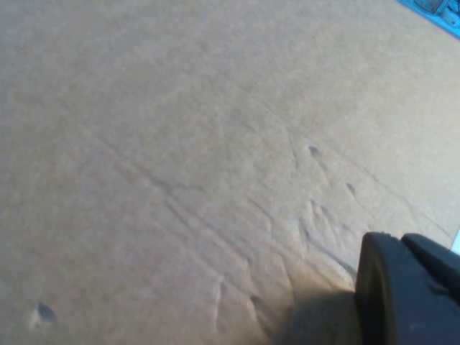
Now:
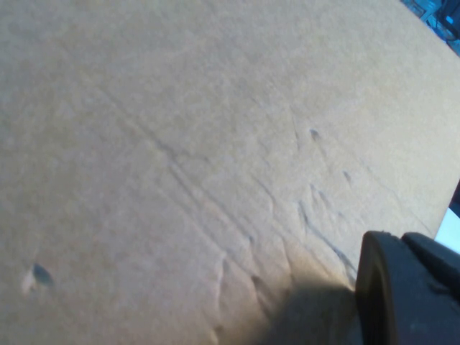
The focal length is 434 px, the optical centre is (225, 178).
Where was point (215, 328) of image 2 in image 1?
out of view
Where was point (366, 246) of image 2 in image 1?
on the gripper
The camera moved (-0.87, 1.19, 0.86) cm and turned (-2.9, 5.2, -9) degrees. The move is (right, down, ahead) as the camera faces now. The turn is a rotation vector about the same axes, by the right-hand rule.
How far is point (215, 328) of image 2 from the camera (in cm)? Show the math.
Match in image 1: out of view, so can't triangulate
Depth ≈ 9.7 cm
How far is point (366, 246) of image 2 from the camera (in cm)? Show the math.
Match in image 1: it moves with the camera, so can't triangulate
Depth ≈ 11.3 cm
